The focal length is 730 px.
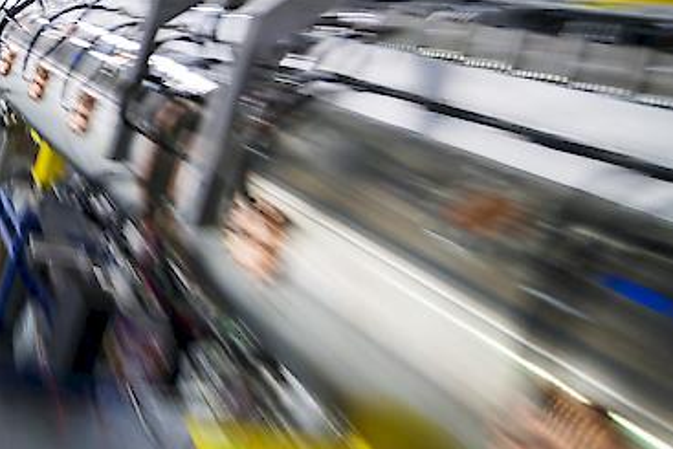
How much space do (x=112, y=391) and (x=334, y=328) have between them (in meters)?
2.33

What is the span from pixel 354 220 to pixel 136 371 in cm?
202

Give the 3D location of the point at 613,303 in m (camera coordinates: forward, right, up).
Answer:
(0.79, 0.28, -0.08)

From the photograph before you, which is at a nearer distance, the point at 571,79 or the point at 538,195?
the point at 538,195

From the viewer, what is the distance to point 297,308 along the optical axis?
103 centimetres

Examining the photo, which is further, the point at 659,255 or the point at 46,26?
the point at 46,26

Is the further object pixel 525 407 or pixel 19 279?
pixel 19 279

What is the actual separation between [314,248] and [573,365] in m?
0.41

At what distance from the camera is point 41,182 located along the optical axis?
3539 millimetres

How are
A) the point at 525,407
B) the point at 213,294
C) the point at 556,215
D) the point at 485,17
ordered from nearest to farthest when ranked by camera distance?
1. the point at 525,407
2. the point at 556,215
3. the point at 213,294
4. the point at 485,17

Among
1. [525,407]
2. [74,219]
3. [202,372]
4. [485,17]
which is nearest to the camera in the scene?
[525,407]

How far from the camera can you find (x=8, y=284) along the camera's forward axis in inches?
110

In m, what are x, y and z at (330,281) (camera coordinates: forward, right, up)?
(1.01, -0.01, -0.08)

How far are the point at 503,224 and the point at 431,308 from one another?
142 mm

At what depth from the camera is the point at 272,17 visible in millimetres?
1311

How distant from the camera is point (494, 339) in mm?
812

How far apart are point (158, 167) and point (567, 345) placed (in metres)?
0.97

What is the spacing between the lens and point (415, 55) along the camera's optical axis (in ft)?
4.28

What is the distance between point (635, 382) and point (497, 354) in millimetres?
130

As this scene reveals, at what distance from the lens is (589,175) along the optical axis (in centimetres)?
91

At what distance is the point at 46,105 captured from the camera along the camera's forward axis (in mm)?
2300

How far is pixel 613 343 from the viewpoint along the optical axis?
759 mm

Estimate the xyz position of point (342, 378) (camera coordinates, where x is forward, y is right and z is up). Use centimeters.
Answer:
(93, 0, -19)
